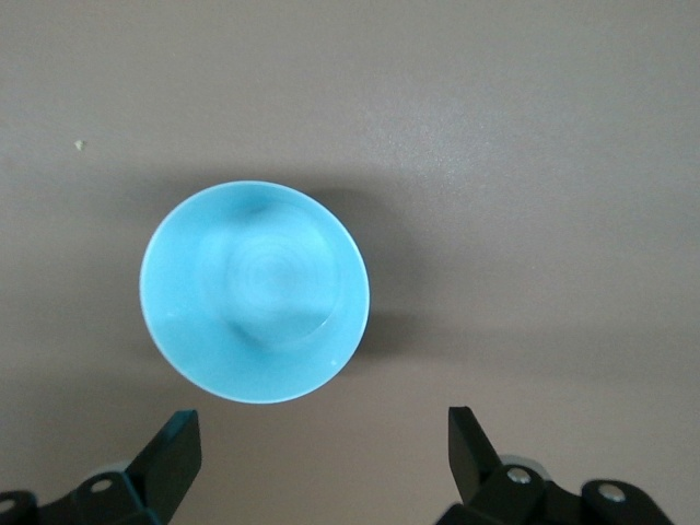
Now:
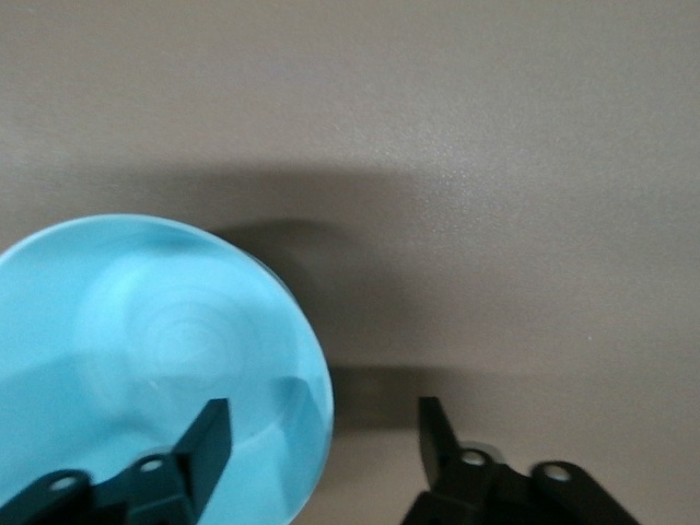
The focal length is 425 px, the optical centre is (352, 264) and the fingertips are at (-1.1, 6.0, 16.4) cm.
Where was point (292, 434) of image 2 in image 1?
[337, 328]
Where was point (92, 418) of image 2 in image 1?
[208, 322]
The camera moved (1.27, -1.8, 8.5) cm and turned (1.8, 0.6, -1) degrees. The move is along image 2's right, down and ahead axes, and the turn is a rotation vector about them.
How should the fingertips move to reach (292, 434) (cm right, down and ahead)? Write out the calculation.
Same point in image 1: (337, 328)
Lens distortion: small
Without the rotation = (337, 328) rotated by (-1.8, -0.6, 1) degrees = (331, 341)
Disparity in y = 341 - 434 = -93 px
Pixels from centre = 341 - 264 = 77 px
Depth = (focal length * move down - pixels from centre * move ahead) / disparity = (425 * (-1.8) - 77 * 8.5) / (-93) = (-765 - 654.5) / (-93) = -1419.5 / (-93) = 15.3 cm
Right of the camera = (x - centre x) * depth / focal length = (292 - 352) * 15.3 / 425 = -2.2 cm
Down from the camera = (y - centre y) * depth / focal length = (434 - 264) * 15.3 / 425 = 6.1 cm
Offset = (right, down, depth) - fingertips = (-2.2, 6.1, 15.3) - (-1.1, 6.0, 16.4) = (-1.1, 0.1, -1.1) cm
Is that point where the fingertips would close? yes
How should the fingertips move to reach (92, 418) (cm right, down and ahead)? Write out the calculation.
Same point in image 1: (208, 322)
Lens distortion: small
Without the rotation = (208, 322) rotated by (-1.8, -0.6, 1) degrees = (201, 333)
Disparity in x = 201 - 92 = 109 px
Pixels from centre = 201 - 352 = -151 px
Depth = (focal length * move right - pixels from centre * move ahead) / disparity = (425 * 1.27 - (-151) * 8.5) / 109 = (539.75 - (-1283.5)) / 109 = 1823.25 / 109 = 16.7 cm
Right of the camera: about -10.4 cm
Down from the camera: about 6.1 cm
Offset = (right, down, depth) - fingertips = (-10.4, 6.1, 16.7) - (-1.1, 6.0, 16.4) = (-9.3, 0.1, 0.3) cm
Is that point where the fingertips would close? no
